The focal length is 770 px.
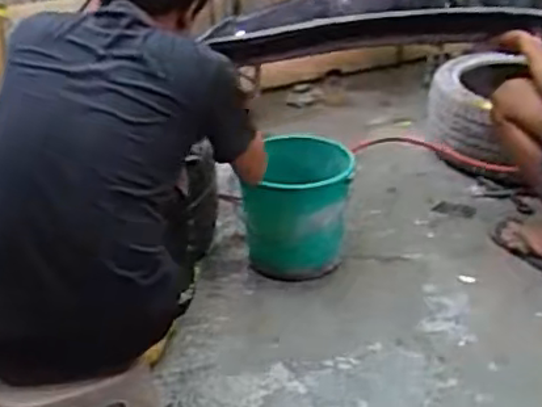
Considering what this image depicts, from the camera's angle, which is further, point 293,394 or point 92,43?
point 293,394

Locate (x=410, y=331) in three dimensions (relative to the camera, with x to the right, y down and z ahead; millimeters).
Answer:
(299, 275, 1640)

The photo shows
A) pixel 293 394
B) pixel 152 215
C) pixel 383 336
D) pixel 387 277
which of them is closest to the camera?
pixel 152 215

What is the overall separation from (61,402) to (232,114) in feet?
1.73

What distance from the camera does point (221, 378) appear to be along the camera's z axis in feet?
4.95

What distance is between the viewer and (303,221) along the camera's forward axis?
1.74 m

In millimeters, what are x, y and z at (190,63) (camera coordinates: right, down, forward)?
(-134, -234, 1288)

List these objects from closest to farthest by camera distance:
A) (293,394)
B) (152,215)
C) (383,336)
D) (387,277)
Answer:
1. (152,215)
2. (293,394)
3. (383,336)
4. (387,277)

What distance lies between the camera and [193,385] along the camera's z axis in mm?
1489

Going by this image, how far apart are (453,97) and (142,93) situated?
1.50 m

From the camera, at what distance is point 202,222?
6.318 ft

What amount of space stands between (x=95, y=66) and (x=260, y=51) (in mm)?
841

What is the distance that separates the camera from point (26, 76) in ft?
4.10

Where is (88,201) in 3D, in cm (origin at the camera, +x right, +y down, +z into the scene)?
(-27.3, -0.3, 115.8)

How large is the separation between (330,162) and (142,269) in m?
0.74

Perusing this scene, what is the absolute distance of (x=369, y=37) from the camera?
1.95m

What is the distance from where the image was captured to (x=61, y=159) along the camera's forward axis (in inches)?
47.09

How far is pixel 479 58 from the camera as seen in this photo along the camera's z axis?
2461 mm

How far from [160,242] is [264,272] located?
2.205 feet

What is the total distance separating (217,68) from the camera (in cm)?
129.0

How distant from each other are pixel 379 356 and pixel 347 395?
0.462ft

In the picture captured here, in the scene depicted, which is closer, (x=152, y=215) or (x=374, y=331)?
(x=152, y=215)

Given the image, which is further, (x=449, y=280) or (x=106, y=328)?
(x=449, y=280)
